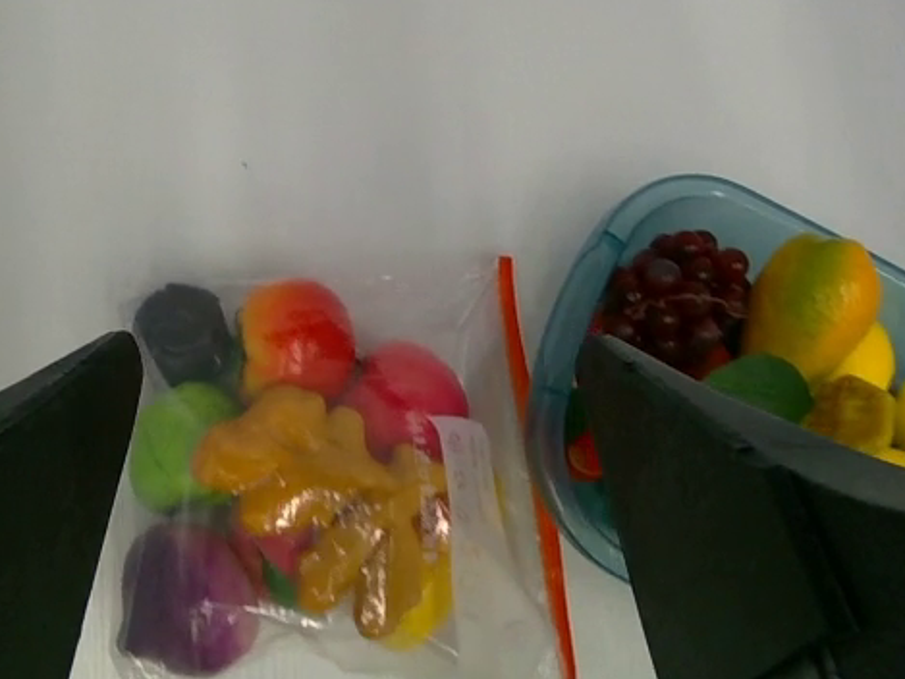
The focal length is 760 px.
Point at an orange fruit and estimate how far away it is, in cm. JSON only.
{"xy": [815, 303], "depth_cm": 42.8}
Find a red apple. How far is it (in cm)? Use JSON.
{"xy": [402, 386], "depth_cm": 40.6}
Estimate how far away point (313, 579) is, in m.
0.361
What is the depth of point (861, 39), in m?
0.629
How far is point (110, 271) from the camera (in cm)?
46.6
